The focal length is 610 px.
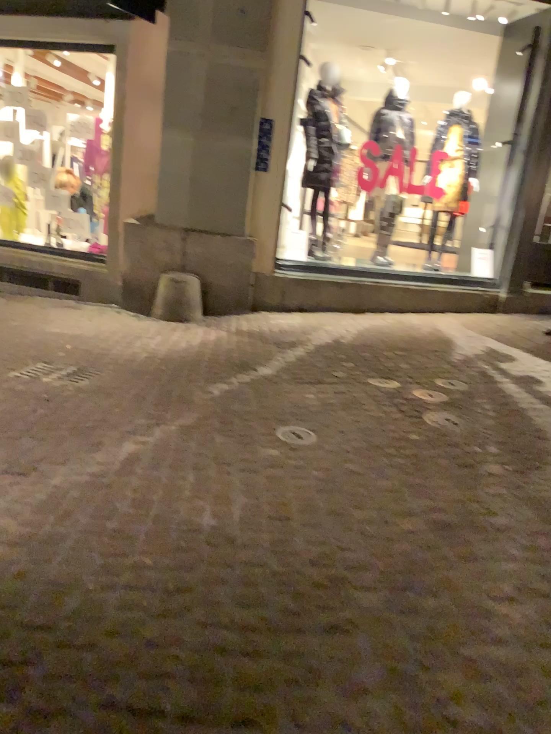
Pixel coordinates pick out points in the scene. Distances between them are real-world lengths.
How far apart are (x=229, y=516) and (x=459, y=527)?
0.86 m

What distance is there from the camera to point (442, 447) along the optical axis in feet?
9.94

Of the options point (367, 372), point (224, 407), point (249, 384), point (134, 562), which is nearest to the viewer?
point (134, 562)

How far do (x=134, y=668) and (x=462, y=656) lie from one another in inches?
33.1

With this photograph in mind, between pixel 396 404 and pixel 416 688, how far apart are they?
2236mm

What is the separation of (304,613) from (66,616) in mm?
651

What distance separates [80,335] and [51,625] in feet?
11.1

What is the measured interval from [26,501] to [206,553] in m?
0.75

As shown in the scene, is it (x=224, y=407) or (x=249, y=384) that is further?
(x=249, y=384)

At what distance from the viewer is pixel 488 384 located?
4133mm

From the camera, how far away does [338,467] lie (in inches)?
108

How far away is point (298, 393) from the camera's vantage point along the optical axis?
373cm

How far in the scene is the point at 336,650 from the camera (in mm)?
1585

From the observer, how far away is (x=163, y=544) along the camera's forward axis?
79.6 inches

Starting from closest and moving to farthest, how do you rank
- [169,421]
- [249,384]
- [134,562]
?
[134,562] → [169,421] → [249,384]

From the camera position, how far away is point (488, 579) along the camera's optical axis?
1959mm

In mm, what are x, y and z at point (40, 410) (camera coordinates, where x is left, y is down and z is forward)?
(1225, 267, 3186)

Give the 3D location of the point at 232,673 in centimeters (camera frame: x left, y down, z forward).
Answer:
(10, 76, 148)

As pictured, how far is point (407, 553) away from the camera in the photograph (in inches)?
81.8

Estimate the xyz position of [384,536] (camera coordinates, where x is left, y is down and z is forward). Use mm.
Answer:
(-394, 634, 2178)

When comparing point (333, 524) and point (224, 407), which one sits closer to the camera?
point (333, 524)

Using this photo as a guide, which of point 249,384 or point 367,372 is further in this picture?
point 367,372

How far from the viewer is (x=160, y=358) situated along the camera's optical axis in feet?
14.1
